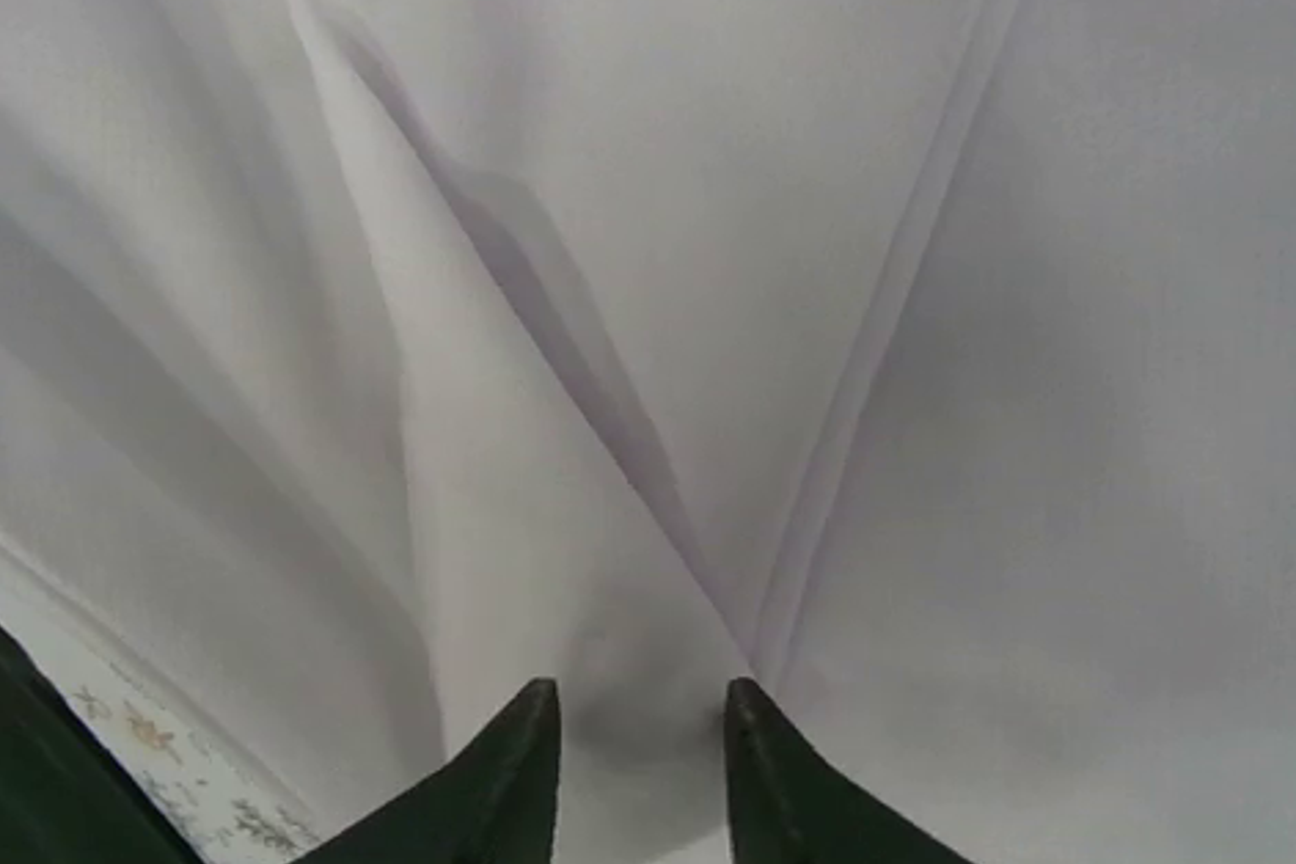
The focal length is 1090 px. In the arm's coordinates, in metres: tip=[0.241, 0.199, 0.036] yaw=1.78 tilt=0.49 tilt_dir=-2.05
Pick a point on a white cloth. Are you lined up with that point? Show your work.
White cloth: at (958, 315)
Going straight down, the gripper lands at: (689, 626)
Offset right in the image ≈ 0.031 m
Offset up in the image ≈ 0.052 m
Image right, in the arm's axes = (cos(yaw), sin(yaw)) = (cos(1.78), sin(1.78)) = (-0.208, 0.978)
Image up, in the arm's axes = (-sin(yaw), cos(yaw)) = (-0.978, -0.208)
Move = offset right · image right + offset up · image up = 0.031 · (-0.208, 0.978) + 0.052 · (-0.978, -0.208) = (-0.057, 0.020) m
Target = tip + move = (0.241, 0.199) + (-0.057, 0.020) = (0.184, 0.219) m
Length of the move = √((-0.057)² + 0.020²) = 0.060 m
Lined up (within 0.02 m)? 0.060 ≥ 0.02, so no
